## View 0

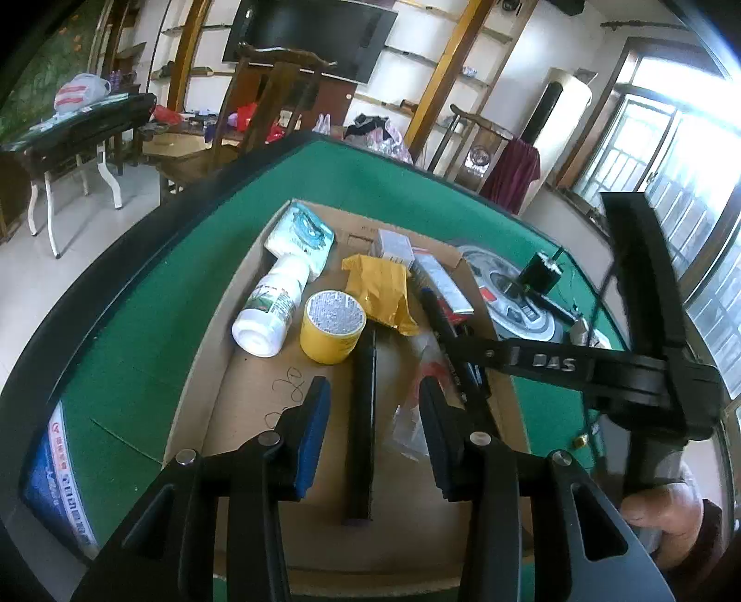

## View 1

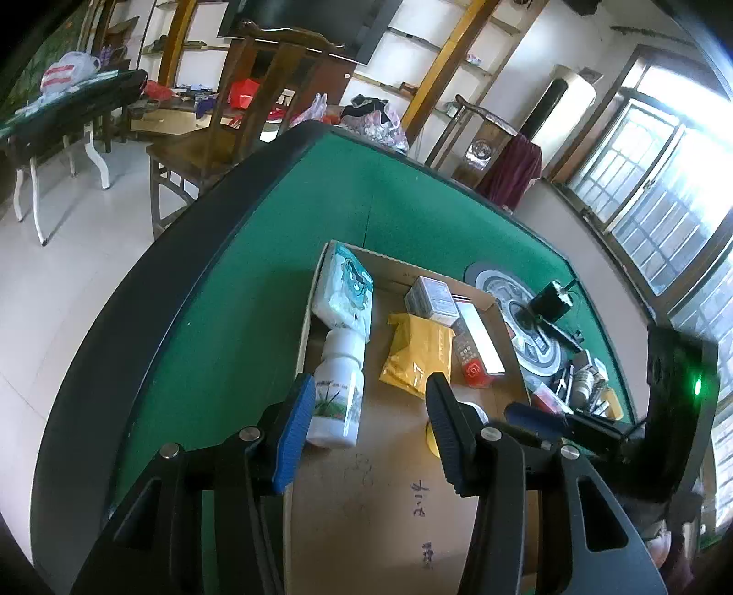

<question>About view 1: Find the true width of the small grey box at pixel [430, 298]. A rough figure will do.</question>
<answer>Looks like 2 inches.</answer>
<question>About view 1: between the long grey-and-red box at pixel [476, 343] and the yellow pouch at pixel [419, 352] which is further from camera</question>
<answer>Farther: the long grey-and-red box</answer>
